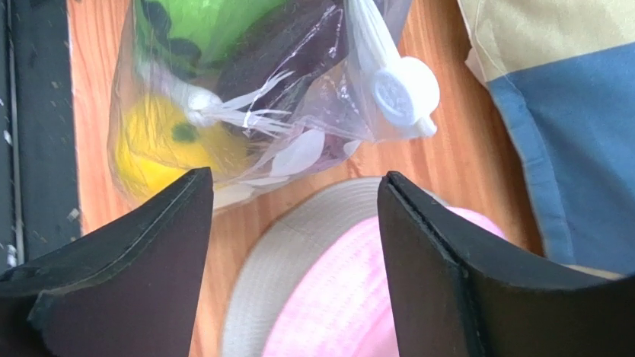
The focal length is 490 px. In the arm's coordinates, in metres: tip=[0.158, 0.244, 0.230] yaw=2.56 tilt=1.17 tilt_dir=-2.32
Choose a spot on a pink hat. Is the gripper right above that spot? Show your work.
Pink hat: pixel (351, 309)
Where the gripper would land: (190, 222)
Offset right in the image ~ 0.086 m
Offset up in the image ~ -0.054 m
Image right, in the arm's axes = (cos(yaw), sin(yaw)) = (cos(2.56), sin(2.56)) = (-0.836, 0.549)
Image up, in the arm's axes = (-sin(yaw), cos(yaw)) = (-0.549, -0.836)
Move = offset right * image right + offset up * image up = 0.086 * (-0.836, 0.549) + (-0.054) * (-0.549, -0.836) = (-0.042, 0.092) m
Goal = tip + move = (0.158, 0.244) + (-0.042, 0.092) = (0.116, 0.336) m
Length of the move = sqrt((-0.042)**2 + 0.092**2) = 0.101 m
Lined up (within 0.02 m)? 0.101 >= 0.02, so no
